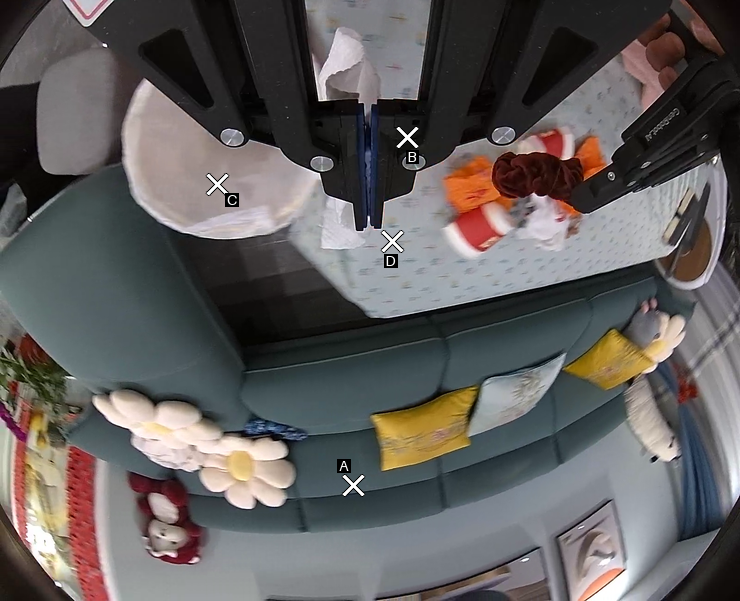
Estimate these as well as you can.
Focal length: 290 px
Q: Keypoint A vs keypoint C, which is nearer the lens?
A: keypoint C
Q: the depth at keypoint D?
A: 42.5 cm
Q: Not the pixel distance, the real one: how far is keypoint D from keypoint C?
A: 27.9 cm
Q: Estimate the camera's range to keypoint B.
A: 7.3 cm
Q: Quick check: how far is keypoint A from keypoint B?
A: 146.7 cm
